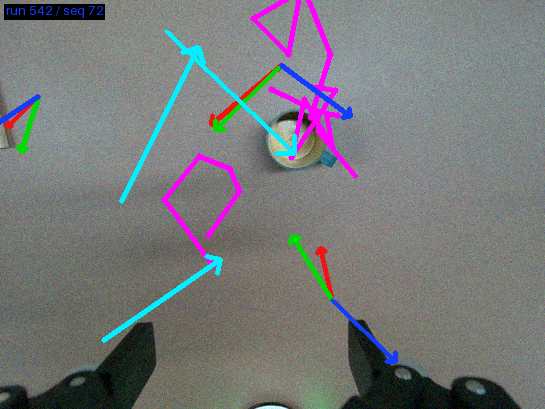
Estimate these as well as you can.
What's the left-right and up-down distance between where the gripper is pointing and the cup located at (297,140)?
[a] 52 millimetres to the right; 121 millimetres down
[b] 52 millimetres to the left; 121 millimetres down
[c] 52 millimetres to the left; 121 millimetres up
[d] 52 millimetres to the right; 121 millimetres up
d
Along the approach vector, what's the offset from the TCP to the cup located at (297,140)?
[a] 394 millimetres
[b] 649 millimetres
a
